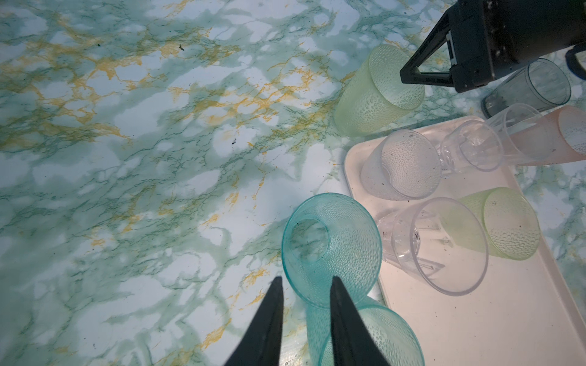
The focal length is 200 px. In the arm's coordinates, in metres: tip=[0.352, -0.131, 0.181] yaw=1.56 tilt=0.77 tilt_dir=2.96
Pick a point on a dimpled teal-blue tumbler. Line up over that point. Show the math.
Dimpled teal-blue tumbler: at (332, 245)
Going straight down, the gripper lands at: (290, 267)
Error right in the image: about 0.062 m
Error up in the image: about 0.011 m
Image right, in the arm's axes = (cos(yaw), sin(yaw)) = (cos(1.56), sin(1.56)) = (0.011, 1.000)
Image up, in the arm's axes = (-sin(yaw), cos(yaw)) = (-1.000, 0.011)
Move = error right * image right + error up * image up = 0.062 * (0.011, 1.000) + 0.011 * (-1.000, 0.011) = (-0.010, 0.062) m
New position = tip + move = (0.352, -0.131) + (-0.010, 0.062) = (0.342, -0.069) m
Distance to move = sqrt((-0.010)^2 + 0.062^2) = 0.063 m
Lined up before the move (within 0.02 m)? 0.063 >= 0.02, so no
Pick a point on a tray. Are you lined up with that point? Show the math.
Tray: at (515, 323)
Going straight down, the gripper lands at: (290, 267)
Error right in the image: about 0.321 m
Error up in the image: about -0.090 m
Image right, in the arm's axes = (cos(yaw), sin(yaw)) = (cos(1.56), sin(1.56)) = (0.011, 1.000)
Image up, in the arm's axes = (-sin(yaw), cos(yaw)) = (-1.000, 0.011)
Move = error right * image right + error up * image up = 0.321 * (0.011, 1.000) + (-0.090) * (-1.000, 0.011) = (0.094, 0.320) m
New position = tip + move = (0.352, -0.131) + (0.094, 0.320) = (0.446, 0.189) m
Distance to move = sqrt(0.094^2 + 0.320^2) = 0.334 m
Lined up (within 0.02 m)? 0.334 >= 0.02, so no
